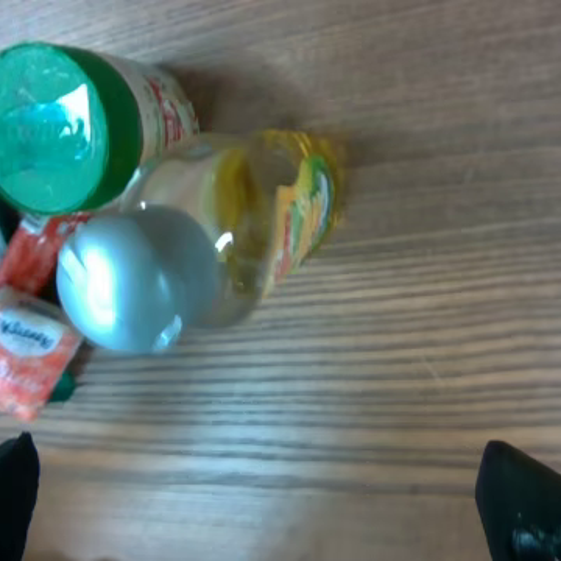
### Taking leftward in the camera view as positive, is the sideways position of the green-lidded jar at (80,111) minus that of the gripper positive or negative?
Positive.

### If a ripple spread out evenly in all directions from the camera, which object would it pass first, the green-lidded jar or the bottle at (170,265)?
The bottle.

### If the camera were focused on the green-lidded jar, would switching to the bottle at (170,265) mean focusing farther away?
No.

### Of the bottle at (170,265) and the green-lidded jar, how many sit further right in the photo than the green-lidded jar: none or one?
One.

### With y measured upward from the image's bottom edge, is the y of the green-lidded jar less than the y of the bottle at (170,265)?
No.

